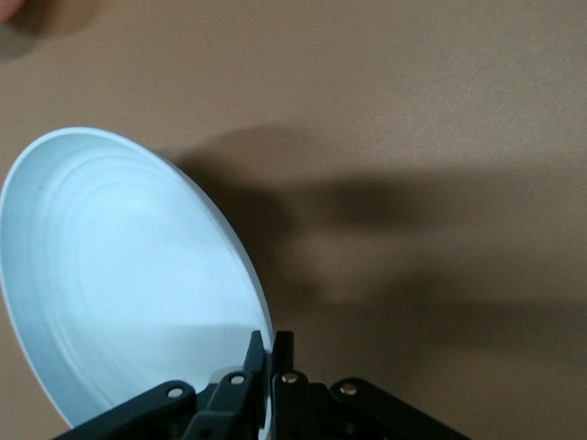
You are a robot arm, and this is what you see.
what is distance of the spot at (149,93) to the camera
Close to 0.228 m.
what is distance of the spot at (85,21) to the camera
Close to 0.240 m.
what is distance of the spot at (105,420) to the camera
Close to 0.097 m.
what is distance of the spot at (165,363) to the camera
Close to 0.200 m.
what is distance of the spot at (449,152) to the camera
Close to 0.166 m.
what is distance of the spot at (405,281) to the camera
Close to 0.184 m.
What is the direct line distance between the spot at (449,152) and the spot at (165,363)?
0.188 m or so.
